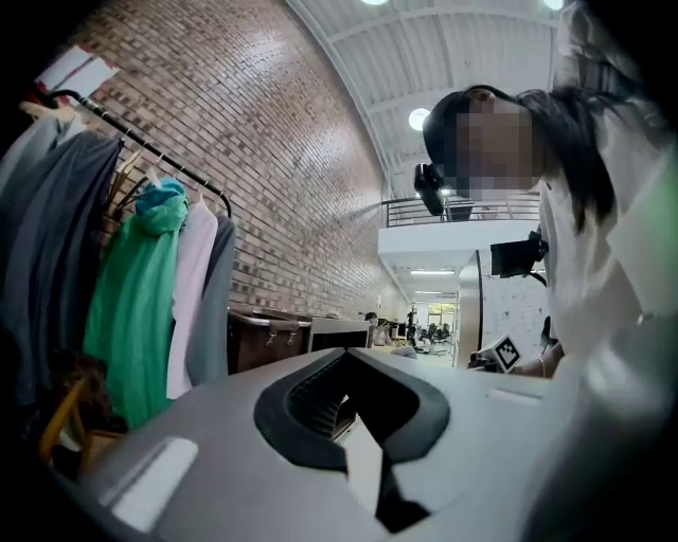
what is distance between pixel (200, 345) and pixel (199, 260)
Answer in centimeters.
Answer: About 22.1 cm, straight-line.
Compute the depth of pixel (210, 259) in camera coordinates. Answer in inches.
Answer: Close to 14.7 in.
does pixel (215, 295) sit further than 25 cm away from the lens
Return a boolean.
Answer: true
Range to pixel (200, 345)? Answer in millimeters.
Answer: That's 307 mm.
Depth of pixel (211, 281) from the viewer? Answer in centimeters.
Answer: That's 36.9 cm.
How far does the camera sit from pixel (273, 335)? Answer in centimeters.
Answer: Maybe 57.0 cm.
